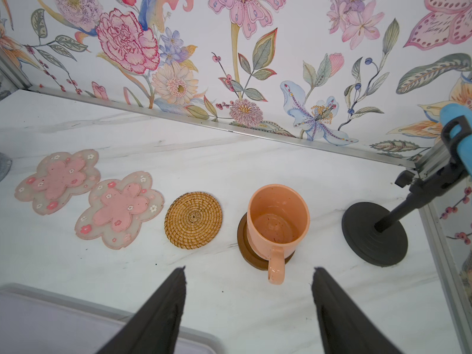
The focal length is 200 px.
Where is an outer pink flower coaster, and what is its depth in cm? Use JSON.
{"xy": [124, 203], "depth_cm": 39.7}
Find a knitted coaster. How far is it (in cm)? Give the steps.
Pixel: (193, 218)
Edge pixels: (165, 220), (221, 220)
Size in pixels = 221 - 165 = 56 px
Physical size ≈ 10.8 cm
Distance from the camera = focal length × physical size / size in pixels = 200 × 10.8 / 56 = 38.6 cm
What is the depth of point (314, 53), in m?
0.385
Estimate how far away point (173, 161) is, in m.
0.464
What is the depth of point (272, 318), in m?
0.299
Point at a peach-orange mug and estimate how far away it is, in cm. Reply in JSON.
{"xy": [278, 209], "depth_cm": 35.4}
